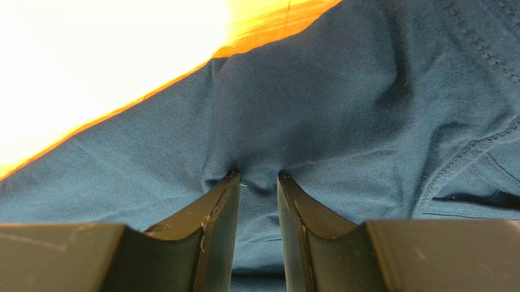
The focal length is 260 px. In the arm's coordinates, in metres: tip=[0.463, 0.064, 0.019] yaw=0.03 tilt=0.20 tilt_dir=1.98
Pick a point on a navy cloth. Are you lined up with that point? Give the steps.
Navy cloth: at (317, 91)
Where the gripper would land: (255, 175)
Error right in the image ≈ 0.028 m
Error up in the image ≈ 0.054 m
Image right, in the arm's axes = (cos(yaw), sin(yaw)) = (cos(0.03), sin(0.03)) = (1.000, 0.030)
Image up, in the arm's axes = (-sin(yaw), cos(yaw)) = (-0.030, 1.000)
Move = error right × image right + error up × image up = 0.028 × (1.000, 0.030) + 0.054 × (-0.030, 1.000) = (0.026, 0.055) m
Goal = tip + move = (0.463, 0.064) + (0.026, 0.055) = (0.489, 0.119) m
Length of the move = √(0.026² + 0.055²) = 0.061 m
Lined up (within 0.02 m)? 0.061 ≥ 0.02, so no
